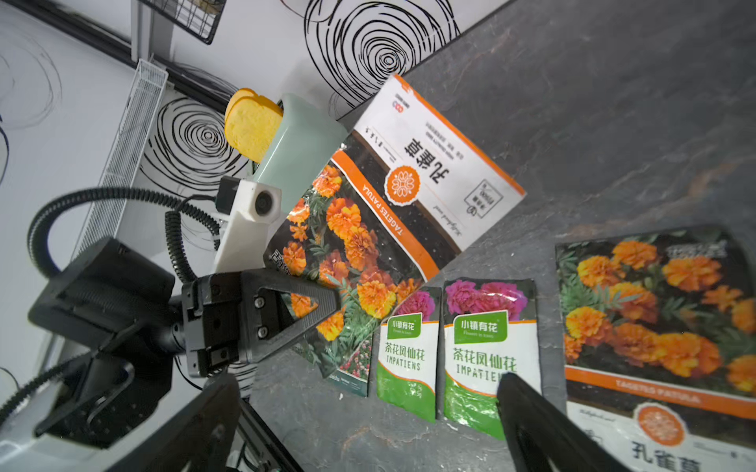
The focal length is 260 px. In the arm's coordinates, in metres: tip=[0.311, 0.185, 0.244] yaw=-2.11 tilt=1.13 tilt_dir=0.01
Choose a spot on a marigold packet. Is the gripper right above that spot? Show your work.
Marigold packet: at (408, 194)
Where the gripper would land: (562, 372)
Offset right in the picture ≈ -0.012 m
Offset up in the picture ≈ 0.098 m
Picture right, in the arm's axes = (cos(yaw), sin(yaw)) = (cos(-2.11), sin(-2.11)) = (-0.513, -0.858)
Picture up, in the arm's axes = (-sin(yaw), cos(yaw)) = (0.858, -0.513)
Move = offset right * picture right + offset up * picture up = -0.012 * (-0.513, -0.858) + 0.098 * (0.858, -0.513) = (0.090, -0.040) m
New position = tip + move = (0.311, 0.185) + (0.090, -0.040) = (0.401, 0.145) m
Length of the move = sqrt(0.090^2 + (-0.040)^2) = 0.098 m
Lined up (within 0.02 m)? 0.098 >= 0.02, so no
